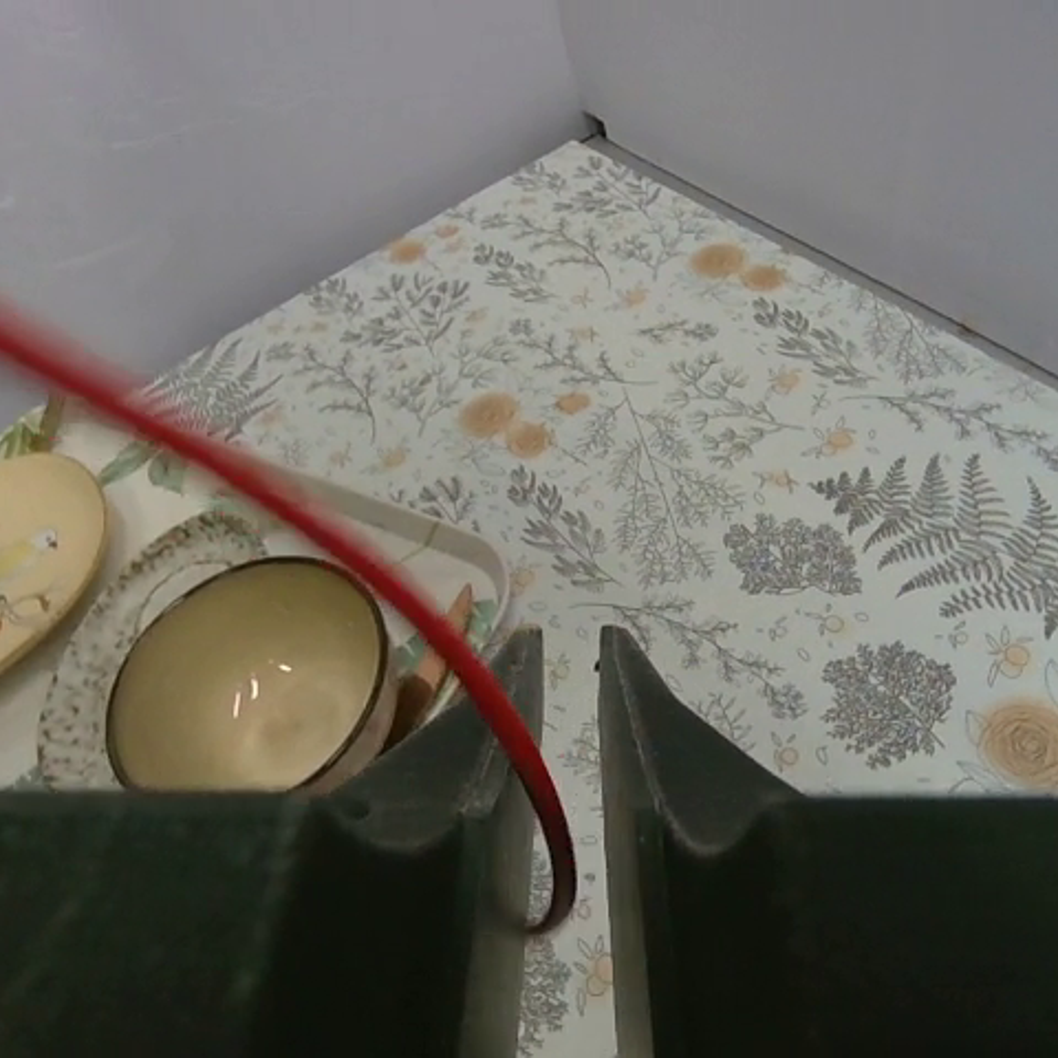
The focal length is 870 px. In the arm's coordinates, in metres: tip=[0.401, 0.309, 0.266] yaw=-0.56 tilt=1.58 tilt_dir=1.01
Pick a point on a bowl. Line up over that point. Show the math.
Bowl: pixel (256, 684)
Going straight down, the gripper lands at: (704, 992)
Error right in the picture: about -0.206 m
Error up in the picture: about 0.142 m
Picture right, in the arm's axes = (cos(yaw), sin(yaw)) = (cos(-0.56), sin(-0.56)) = (0.847, -0.531)
Picture up, in the arm's axes = (-sin(yaw), cos(yaw)) = (0.531, 0.847)
Move = error right * picture right + error up * picture up = -0.206 * (0.847, -0.531) + 0.142 * (0.531, 0.847) = (-0.099, 0.230) m
Target = tip + move = (0.401, 0.309) + (-0.099, 0.230) = (0.302, 0.539) m
Length of the move = sqrt((-0.099)^2 + 0.230^2) = 0.250 m
Lined up before moving (within 0.02 m)? 0.250 >= 0.02, so no
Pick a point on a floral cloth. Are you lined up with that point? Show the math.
Floral cloth: pixel (918, 574)
Going straight down, the gripper lands at: (704, 992)
Error right in the picture: about 0.123 m
Error up in the picture: about 0.182 m
Picture right, in the arm's axes = (cos(yaw), sin(yaw)) = (cos(-0.56), sin(-0.56)) = (0.847, -0.531)
Picture up, in the arm's axes = (-sin(yaw), cos(yaw)) = (0.531, 0.847)
Move = error right * picture right + error up * picture up = 0.123 * (0.847, -0.531) + 0.182 * (0.531, 0.847) = (0.201, 0.089) m
Target = tip + move = (0.401, 0.309) + (0.201, 0.089) = (0.602, 0.398) m
Length of the move = sqrt(0.201^2 + 0.089^2) = 0.220 m
Lined up (within 0.02 m)? 0.220 >= 0.02, so no
